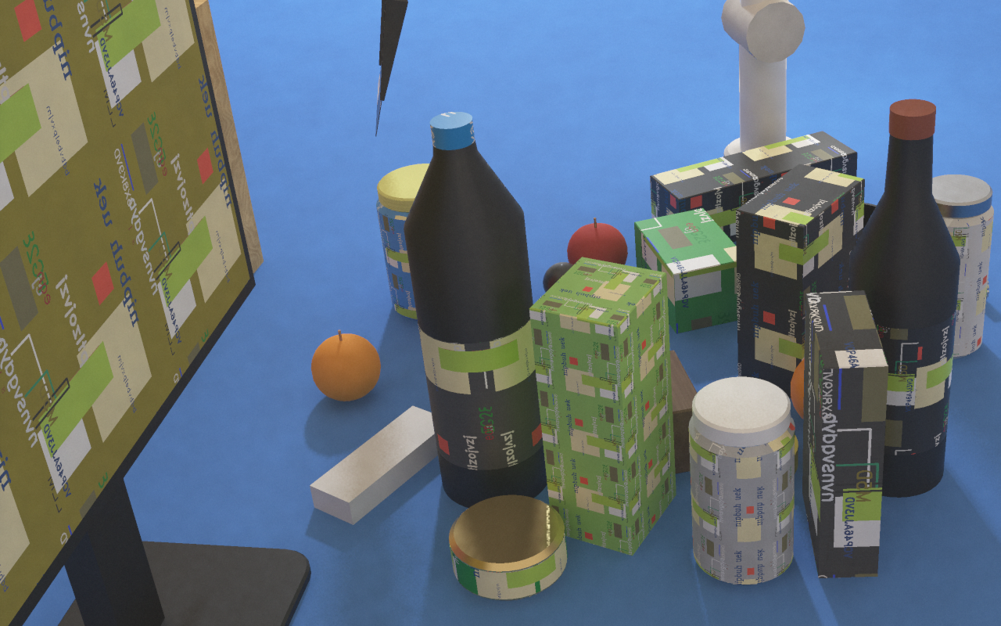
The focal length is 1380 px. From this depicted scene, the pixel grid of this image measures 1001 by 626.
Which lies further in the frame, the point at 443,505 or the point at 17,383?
the point at 443,505

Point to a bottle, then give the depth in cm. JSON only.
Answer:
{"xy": [911, 302], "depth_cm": 95.9}

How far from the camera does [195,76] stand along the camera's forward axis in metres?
1.010

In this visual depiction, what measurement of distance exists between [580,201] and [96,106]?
2.447 ft

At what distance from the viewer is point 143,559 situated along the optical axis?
0.963 metres

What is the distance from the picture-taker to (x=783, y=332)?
114.2 cm

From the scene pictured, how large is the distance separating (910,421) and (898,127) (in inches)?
8.79

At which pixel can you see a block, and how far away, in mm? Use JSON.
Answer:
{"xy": [377, 467], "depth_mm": 1107}

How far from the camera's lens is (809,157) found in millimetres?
1420

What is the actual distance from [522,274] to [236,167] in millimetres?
516

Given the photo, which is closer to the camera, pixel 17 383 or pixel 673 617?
pixel 17 383

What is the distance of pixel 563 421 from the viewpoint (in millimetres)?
987

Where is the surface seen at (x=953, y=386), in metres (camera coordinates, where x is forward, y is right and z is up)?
(1.162, 0.382, -0.062)

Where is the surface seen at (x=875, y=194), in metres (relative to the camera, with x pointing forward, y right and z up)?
(1.477, 0.401, 0.127)

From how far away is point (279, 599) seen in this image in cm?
100.2

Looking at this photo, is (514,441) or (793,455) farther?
(514,441)

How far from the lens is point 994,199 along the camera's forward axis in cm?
144.1

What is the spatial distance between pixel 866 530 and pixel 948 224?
1.001 ft

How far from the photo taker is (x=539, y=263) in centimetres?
142.0
